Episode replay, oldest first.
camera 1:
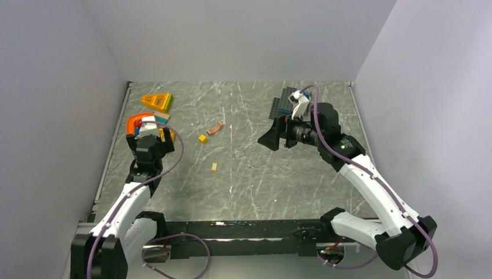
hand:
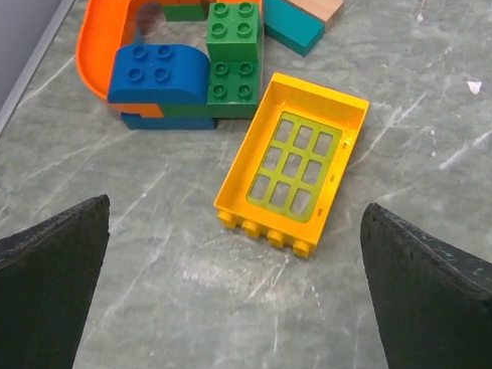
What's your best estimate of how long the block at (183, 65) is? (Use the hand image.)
Approximately 6 cm.

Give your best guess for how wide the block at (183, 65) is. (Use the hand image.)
Best guess: 4 cm.

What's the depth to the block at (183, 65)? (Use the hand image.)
27 cm, roughly.

